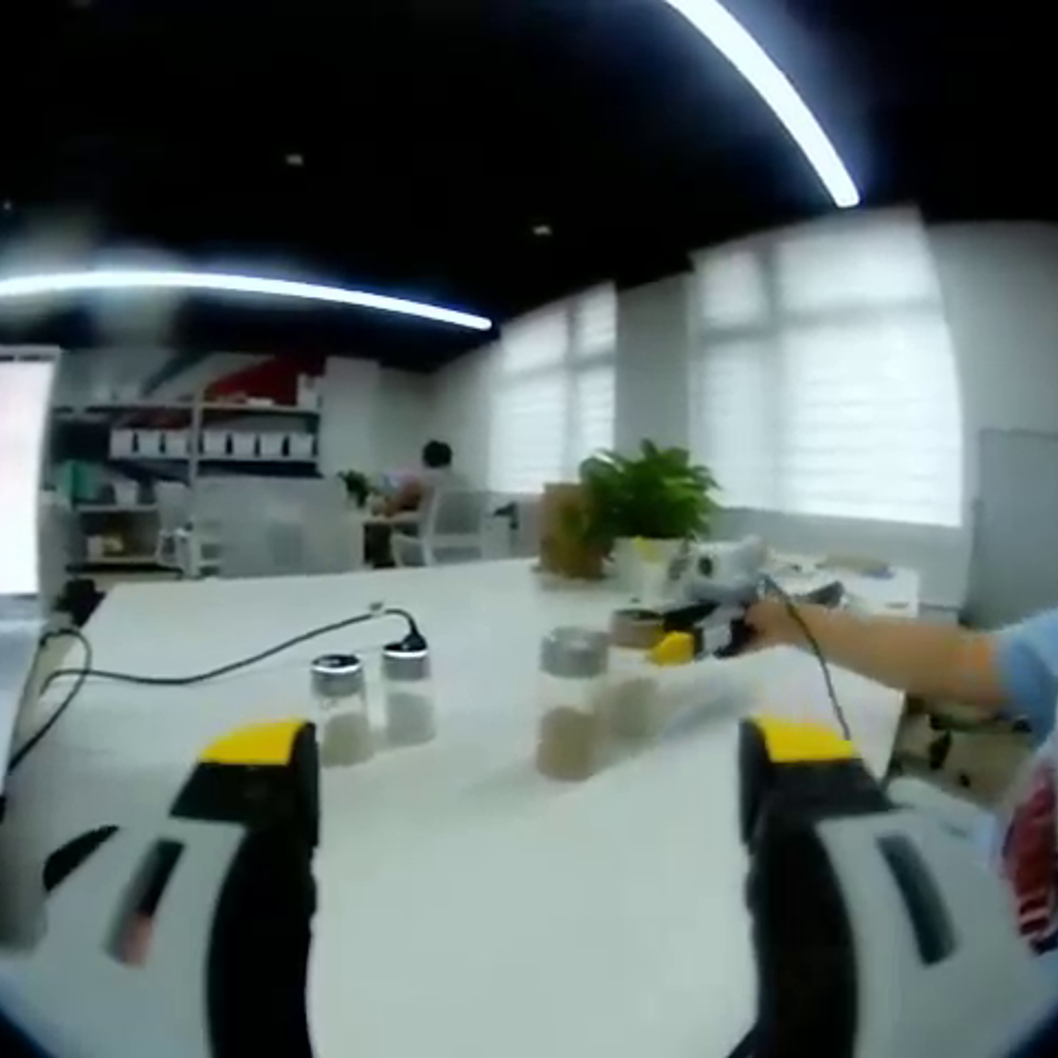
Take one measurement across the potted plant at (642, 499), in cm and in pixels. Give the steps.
Actual span: about 30.6 cm
Edge pixels: (594, 540), (689, 461)
Apparent span = sqrt((689 - 594)^2 + (540 - 461)^2) = 124 px
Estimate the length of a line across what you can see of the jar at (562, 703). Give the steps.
Actual span: about 4.7 cm
Edge pixels: (540, 702), (600, 705)
Apparent span = sqrt((600 - 540)^2 + (705 - 702)^2) = 60 px
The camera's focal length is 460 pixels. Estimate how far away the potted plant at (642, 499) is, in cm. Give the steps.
Distance = focal length * actual span / apparent span = 460 * 30.6 / 124 = 113.5 cm
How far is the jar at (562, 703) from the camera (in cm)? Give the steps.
Distance = focal length * actual span / apparent span = 460 * 4.7 / 60 = 36.0 cm
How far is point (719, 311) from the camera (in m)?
2.560
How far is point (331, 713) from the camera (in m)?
0.331
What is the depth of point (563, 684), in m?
0.338
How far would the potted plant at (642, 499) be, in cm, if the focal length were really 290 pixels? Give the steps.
Distance = focal length * actual span / apparent span = 290 * 30.6 / 124 = 71.6 cm
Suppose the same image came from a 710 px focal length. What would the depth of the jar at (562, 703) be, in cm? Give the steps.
Distance = focal length * actual span / apparent span = 710 * 4.7 / 60 = 55.6 cm
